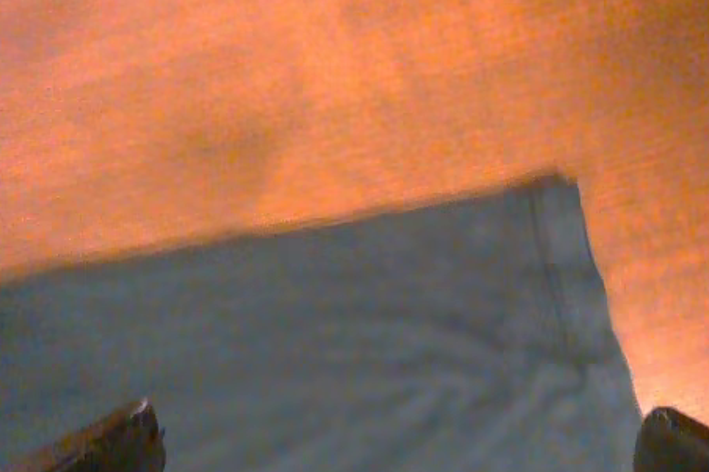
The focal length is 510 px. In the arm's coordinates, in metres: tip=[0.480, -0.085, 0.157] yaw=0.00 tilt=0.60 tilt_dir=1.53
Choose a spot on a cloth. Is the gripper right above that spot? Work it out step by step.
Cloth: at (374, 361)
Going straight down, the gripper lands at: (391, 366)
Error right in the image ≈ -0.009 m
Error up in the image ≈ 0.002 m
Image right, in the arm's axes = (cos(yaw), sin(yaw)) = (cos(0.00), sin(0.00)) = (1.000, 0.000)
Image up, in the arm's axes = (-sin(yaw), cos(yaw)) = (0.000, 1.000)
Move = error right * image right + error up * image up = -0.009 * (1.000, 0.000) + 0.002 * (0.000, 1.000) = (-0.009, 0.002) m
Target = tip + move = (0.480, -0.085) + (-0.009, 0.002) = (0.471, -0.083) m
Distance to move = sqrt((-0.009)^2 + 0.002^2) = 0.009 m
Lined up (within 0.02 m)? 0.009 < 0.02, so yes
